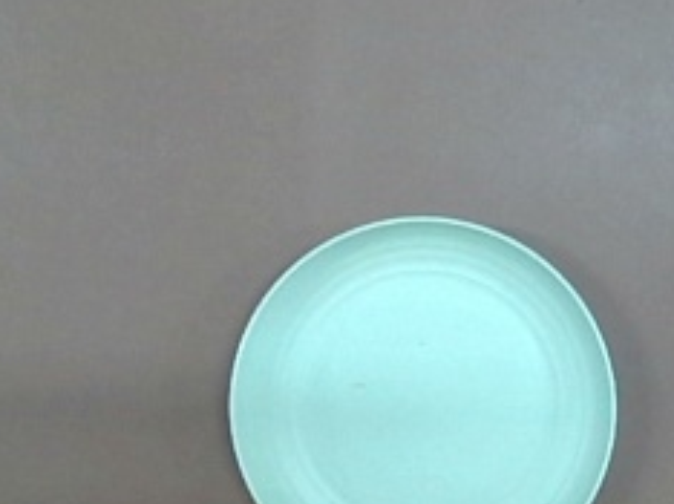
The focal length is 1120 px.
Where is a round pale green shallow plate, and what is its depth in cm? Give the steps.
Position in the image: (421, 396)
Edges: (231, 407), (614, 407)
Span in the image = 614 - 231 = 383 px
True span: about 22.4 cm
Distance = focal length * true span / span in the image = 1120 * 22.4 / 383 = 65.5 cm
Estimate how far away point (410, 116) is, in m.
0.641
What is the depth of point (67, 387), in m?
0.679
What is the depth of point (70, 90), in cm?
64.7
